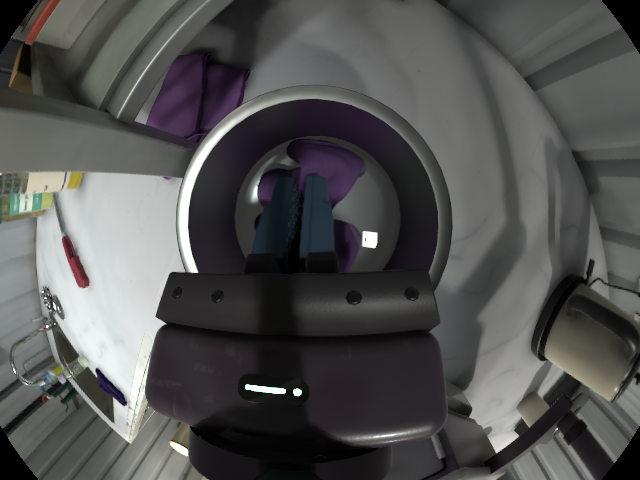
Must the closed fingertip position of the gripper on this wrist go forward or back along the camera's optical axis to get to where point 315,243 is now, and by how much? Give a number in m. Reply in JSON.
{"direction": "back", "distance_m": 0.045}

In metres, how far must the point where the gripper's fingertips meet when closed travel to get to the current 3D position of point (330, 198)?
0.06

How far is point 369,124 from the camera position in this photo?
133mm

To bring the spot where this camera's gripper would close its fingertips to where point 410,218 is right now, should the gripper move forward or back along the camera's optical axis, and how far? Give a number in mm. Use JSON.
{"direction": "forward", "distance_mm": 46}

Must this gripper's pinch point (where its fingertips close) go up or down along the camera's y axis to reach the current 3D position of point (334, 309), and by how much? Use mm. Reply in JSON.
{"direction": "down", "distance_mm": 42}

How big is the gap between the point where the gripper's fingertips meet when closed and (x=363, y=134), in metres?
0.08

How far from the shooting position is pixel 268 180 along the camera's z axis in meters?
0.16

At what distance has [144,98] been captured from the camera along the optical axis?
75mm

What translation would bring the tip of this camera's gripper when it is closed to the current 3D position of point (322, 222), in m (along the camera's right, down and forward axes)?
(0.010, 0.015, -0.038)

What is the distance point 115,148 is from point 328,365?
5.12 inches

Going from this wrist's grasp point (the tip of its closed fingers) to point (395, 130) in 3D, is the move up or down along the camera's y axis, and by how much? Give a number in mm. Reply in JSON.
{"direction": "up", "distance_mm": 43}

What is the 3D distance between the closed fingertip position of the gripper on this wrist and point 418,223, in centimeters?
9.0

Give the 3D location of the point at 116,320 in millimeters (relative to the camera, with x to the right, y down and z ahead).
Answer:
(-396, 157, 284)

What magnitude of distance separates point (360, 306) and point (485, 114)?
0.968 ft

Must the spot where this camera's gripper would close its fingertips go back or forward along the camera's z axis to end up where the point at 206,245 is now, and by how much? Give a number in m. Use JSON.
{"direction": "forward", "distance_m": 0.029}

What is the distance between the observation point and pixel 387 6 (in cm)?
17.1

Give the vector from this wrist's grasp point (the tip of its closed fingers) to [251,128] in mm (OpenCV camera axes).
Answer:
(-39, -56, 8)

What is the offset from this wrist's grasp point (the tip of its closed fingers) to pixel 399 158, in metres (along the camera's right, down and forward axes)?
(0.066, -0.036, 0.017)

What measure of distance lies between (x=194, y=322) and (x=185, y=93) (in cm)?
27.9

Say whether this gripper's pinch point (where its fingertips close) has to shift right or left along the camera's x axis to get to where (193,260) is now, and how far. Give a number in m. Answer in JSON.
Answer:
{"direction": "left", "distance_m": 0.080}
